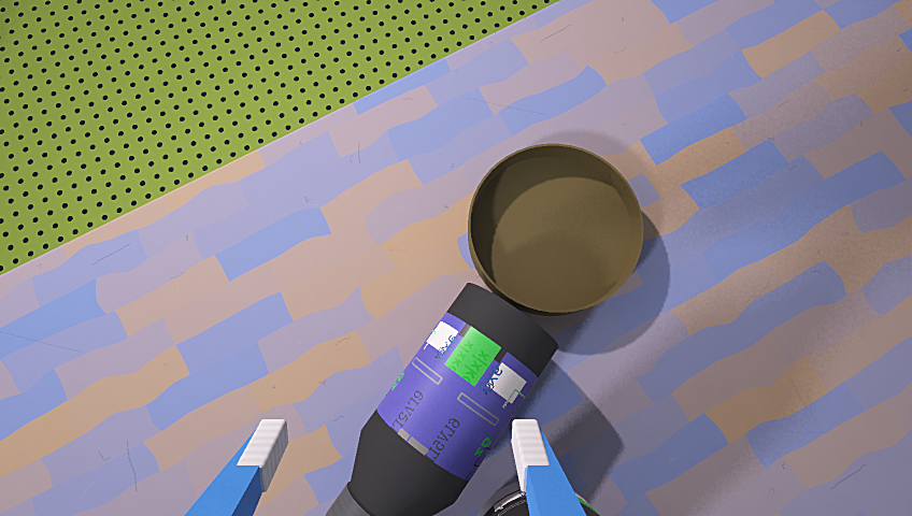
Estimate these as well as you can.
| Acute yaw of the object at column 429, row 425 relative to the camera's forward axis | 38 degrees |
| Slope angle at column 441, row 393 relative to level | 13 degrees |
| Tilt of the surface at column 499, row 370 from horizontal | 19 degrees |
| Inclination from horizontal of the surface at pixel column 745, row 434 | 0 degrees |
